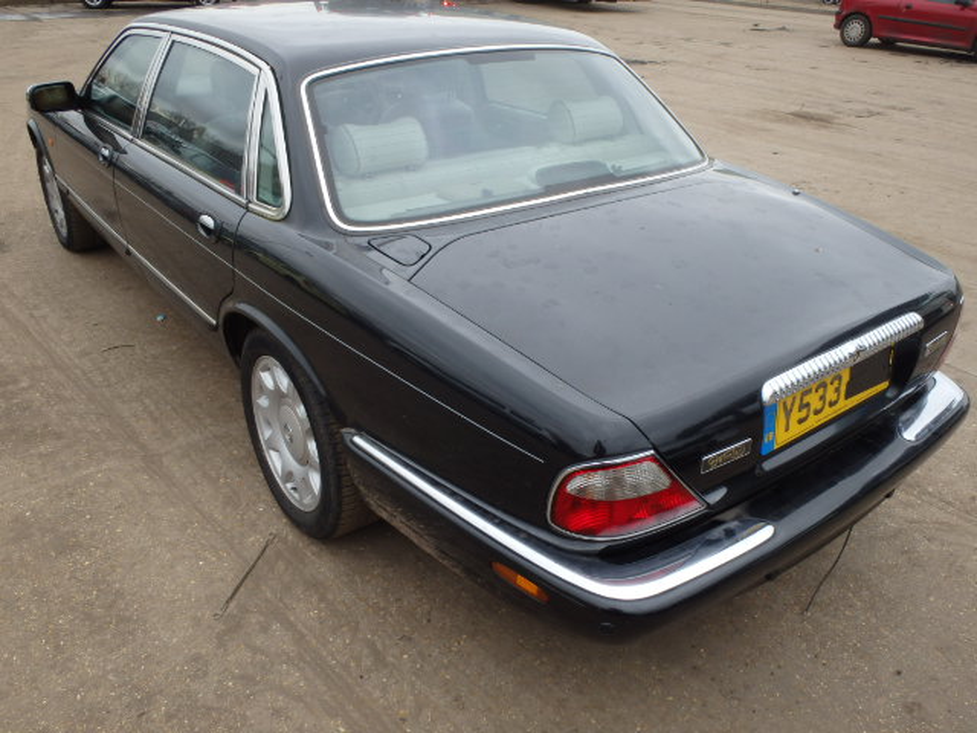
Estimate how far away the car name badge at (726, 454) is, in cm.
154.6
